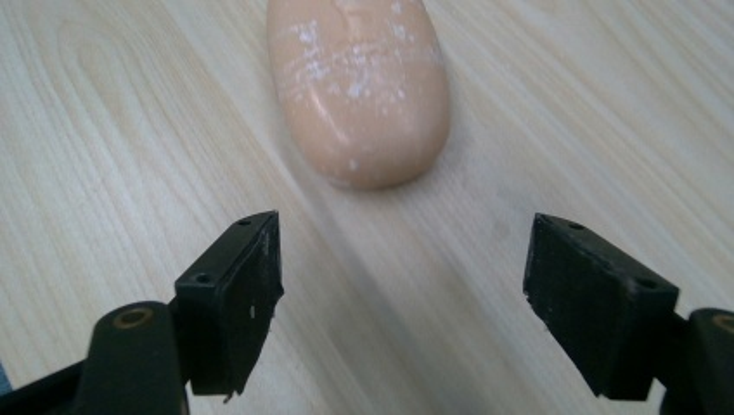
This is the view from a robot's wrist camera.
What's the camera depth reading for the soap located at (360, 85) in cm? 11.3 cm from the camera.
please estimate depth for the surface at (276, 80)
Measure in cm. It's about 12.2 cm away.
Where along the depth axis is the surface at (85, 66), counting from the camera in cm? 14.5 cm, roughly.
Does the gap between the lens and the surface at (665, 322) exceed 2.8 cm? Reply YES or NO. YES
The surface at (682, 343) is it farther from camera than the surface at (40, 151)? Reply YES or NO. NO
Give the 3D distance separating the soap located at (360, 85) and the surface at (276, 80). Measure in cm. Approximately 3.0 cm.
